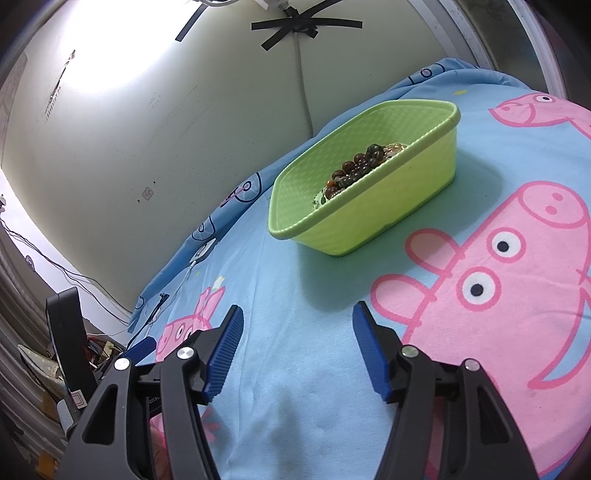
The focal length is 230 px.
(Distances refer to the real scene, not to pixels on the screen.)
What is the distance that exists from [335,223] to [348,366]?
0.287ft

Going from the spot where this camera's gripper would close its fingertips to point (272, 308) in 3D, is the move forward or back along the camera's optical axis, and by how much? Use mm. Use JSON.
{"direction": "forward", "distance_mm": 65}

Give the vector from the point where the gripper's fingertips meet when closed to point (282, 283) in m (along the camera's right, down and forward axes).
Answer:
(-0.014, -0.008, 0.080)

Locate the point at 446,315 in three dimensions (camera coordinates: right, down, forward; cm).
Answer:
(7.4, 3.1, 9.2)

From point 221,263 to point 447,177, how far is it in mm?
342

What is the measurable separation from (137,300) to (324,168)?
0.808m

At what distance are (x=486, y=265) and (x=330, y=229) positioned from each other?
0.100 m

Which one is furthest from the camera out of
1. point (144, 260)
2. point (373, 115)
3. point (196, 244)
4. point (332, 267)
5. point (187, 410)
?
point (144, 260)

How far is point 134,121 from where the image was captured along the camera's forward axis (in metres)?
0.344

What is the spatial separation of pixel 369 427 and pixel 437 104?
0.708ft

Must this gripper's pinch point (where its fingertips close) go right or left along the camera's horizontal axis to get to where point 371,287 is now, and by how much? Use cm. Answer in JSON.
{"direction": "right", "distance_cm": 4.6}

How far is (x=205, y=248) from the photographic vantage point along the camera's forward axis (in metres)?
0.479

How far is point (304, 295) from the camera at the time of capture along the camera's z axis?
0.581ft

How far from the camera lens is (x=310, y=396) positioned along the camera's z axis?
113 millimetres

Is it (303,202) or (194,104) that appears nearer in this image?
(303,202)

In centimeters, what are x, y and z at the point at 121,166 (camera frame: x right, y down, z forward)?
(-42.9, -20.9, 40.1)

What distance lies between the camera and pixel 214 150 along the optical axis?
16.21 inches

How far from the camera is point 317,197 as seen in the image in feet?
0.901

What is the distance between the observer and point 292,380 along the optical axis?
0.422 ft

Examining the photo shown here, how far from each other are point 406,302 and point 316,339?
6.3 cm

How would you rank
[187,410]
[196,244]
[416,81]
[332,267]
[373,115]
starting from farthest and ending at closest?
[196,244], [416,81], [373,115], [332,267], [187,410]

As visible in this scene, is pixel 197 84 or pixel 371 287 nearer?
pixel 371 287

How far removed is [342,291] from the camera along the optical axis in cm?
15.3

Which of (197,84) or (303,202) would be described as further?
(197,84)

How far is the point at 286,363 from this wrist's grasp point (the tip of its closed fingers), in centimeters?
4.2

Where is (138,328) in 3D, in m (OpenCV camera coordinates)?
(-0.495, 0.238, 0.553)

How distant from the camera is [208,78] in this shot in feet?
1.042
